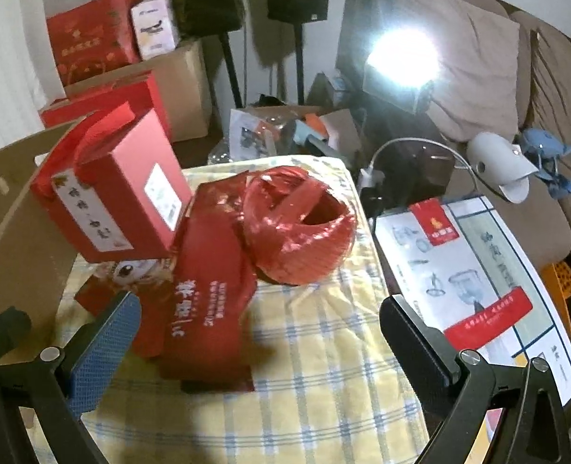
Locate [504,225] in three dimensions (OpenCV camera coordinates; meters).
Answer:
(0.403, -0.002, 0.419)

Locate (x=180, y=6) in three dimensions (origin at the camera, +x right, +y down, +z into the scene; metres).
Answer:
(-0.290, -0.645, 0.605)

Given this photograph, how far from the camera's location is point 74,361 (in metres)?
0.058

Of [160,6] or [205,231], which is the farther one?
[160,6]

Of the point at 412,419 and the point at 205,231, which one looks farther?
the point at 205,231

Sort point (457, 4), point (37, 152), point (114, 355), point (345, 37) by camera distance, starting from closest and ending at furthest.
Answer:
point (114, 355)
point (37, 152)
point (457, 4)
point (345, 37)

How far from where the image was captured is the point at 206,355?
0.609 ft

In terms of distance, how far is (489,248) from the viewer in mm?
393

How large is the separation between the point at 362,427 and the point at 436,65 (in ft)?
2.847

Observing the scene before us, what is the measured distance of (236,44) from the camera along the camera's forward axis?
0.886 metres

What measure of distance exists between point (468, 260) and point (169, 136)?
75.4cm

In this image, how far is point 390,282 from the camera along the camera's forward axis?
37.9cm

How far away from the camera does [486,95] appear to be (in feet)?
2.251

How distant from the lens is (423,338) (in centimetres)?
8.0

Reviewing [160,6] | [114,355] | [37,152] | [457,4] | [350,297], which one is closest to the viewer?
[114,355]

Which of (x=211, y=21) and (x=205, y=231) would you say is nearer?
(x=205, y=231)

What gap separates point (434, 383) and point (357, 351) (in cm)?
17.2

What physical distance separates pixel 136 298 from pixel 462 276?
418 millimetres

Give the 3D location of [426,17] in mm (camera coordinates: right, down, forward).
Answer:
(438, -617, 605)

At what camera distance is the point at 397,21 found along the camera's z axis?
64.4 cm

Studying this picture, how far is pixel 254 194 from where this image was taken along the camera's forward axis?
23.9cm

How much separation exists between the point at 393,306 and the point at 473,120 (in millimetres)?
895

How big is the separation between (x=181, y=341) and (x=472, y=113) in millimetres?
936
